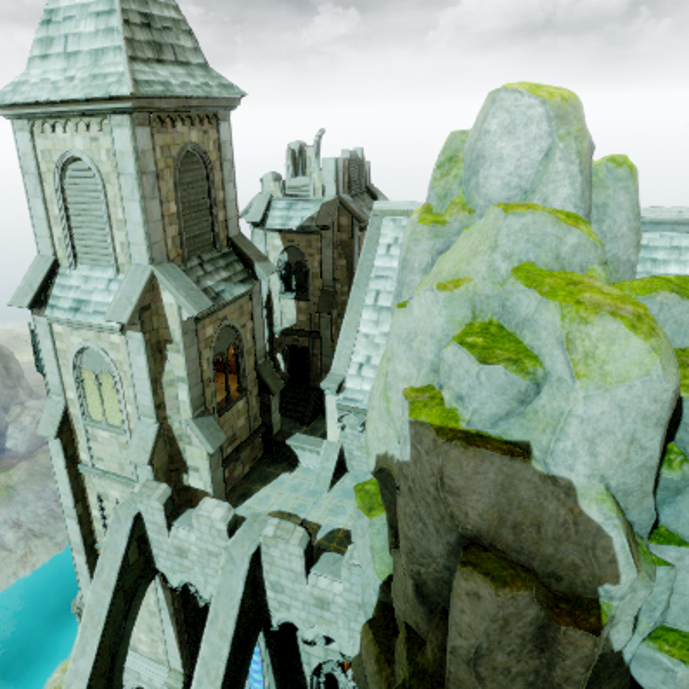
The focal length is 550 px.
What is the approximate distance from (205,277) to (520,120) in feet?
36.2

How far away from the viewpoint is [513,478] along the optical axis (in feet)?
27.6

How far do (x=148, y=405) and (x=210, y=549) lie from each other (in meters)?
4.78

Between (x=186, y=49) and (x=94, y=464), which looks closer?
(x=186, y=49)

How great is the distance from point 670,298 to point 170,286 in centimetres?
1258

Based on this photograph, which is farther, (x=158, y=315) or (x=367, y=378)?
(x=367, y=378)

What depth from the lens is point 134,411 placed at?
58.9 feet

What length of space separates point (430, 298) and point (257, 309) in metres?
11.9

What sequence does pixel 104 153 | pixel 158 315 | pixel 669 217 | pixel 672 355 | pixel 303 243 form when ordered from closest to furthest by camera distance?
1. pixel 672 355
2. pixel 104 153
3. pixel 158 315
4. pixel 669 217
5. pixel 303 243

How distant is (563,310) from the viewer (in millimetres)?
8178

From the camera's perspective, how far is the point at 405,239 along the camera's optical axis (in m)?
13.5

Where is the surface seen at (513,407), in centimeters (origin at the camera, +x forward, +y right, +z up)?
(861, 250, -91)

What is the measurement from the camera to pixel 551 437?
26.8ft

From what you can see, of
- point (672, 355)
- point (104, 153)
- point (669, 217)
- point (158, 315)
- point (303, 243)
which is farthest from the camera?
point (303, 243)

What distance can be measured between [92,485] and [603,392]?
18.5 m

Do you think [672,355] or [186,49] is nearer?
[672,355]

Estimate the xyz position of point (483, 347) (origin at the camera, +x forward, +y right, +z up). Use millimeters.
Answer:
(8827, 2140, -4)

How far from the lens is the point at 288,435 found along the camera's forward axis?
22.7 metres

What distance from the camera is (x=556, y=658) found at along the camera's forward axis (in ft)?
28.0

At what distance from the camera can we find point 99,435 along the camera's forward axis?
19.1 m

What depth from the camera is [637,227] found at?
11.4 meters

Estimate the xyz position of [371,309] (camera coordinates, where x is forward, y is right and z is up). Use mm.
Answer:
(21821, 987, 1469)

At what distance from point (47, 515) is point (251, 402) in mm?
50167
